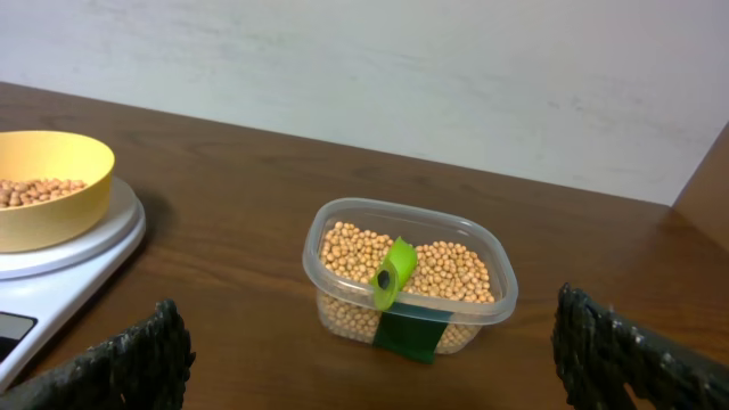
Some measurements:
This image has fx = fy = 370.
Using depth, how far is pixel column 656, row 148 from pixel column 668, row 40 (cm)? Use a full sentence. The distance separating pixel column 656, row 148 and pixel column 668, row 40 is roughly 17.4 centimetres.
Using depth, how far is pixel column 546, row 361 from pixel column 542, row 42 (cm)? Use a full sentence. The distance separating pixel column 546, row 361 and pixel column 542, row 42 is roughly 44.3 centimetres.
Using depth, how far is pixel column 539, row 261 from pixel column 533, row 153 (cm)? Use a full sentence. The distance separating pixel column 539, row 261 and pixel column 533, row 153 is roughly 24.7 centimetres.
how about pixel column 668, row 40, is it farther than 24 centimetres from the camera yes
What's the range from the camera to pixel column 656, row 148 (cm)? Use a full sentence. Relative to the camera, pixel column 656, row 148 sits at a depth of 61.2 centimetres.
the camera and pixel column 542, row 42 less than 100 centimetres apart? yes
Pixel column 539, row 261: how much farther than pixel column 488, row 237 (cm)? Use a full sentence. From the camera, pixel column 539, row 261 is more distant than pixel column 488, row 237 by 12.4 centimetres.
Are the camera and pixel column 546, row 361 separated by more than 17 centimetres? yes
